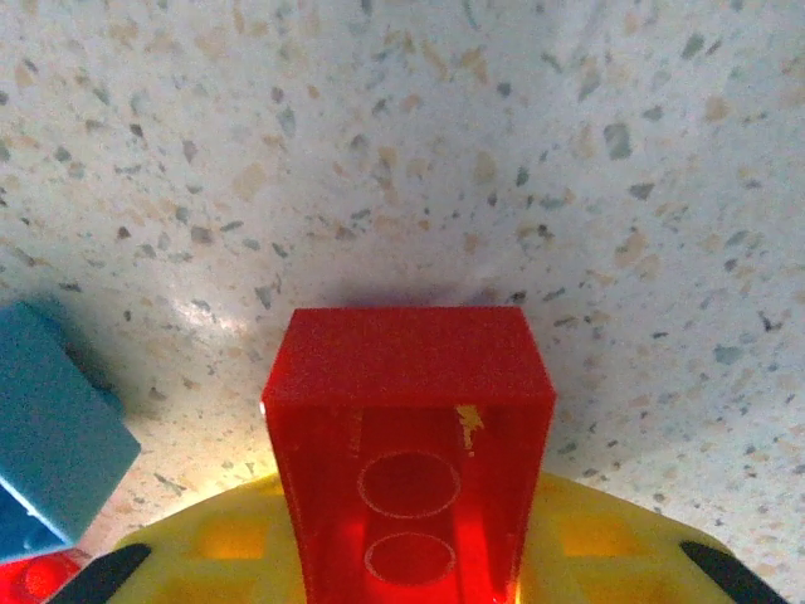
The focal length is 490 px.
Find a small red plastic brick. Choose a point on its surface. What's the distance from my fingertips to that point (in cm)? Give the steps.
Where the fingertips would meet: at (411, 490), depth ≈ 9.3 cm
Small red plastic brick: at (448, 447), depth ≈ 6.2 cm
Forward = object depth − fingertip depth = 6.2 − 9.3 = -3.1 cm
Right of the fingertips ≈ 0.4 cm
Down from the fingertips ≈ -1.7 cm
Total distance = √(forward² + right² + down²) = √((-3.1)² + 0.4² + (-1.7)²) = 3.6 cm
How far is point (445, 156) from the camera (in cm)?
6.5
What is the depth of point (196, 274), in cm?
7.5
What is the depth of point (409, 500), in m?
0.065
